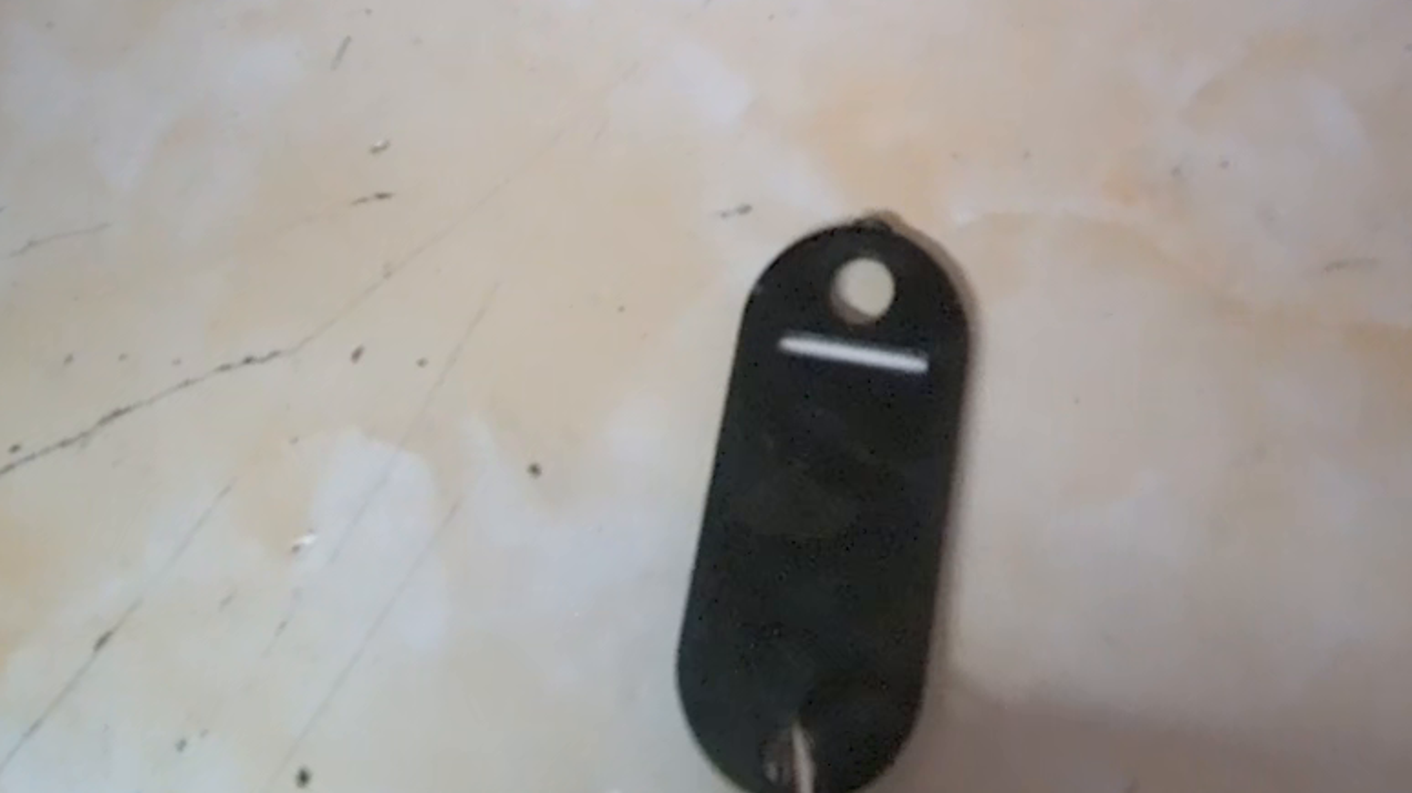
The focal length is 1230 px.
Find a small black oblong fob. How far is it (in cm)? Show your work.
Location: (818, 564)
Edges: (708, 493), (946, 527)
Apparent size = √((946 − 708)² + (527 − 493)²) = 240 px
Actual size ≈ 2.2 cm
Depth = focal length × actual size / apparent size = 1230 × 2.2 / 240 = 11.3 cm
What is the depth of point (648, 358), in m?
0.12
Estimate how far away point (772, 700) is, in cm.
10.8
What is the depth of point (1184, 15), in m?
0.12
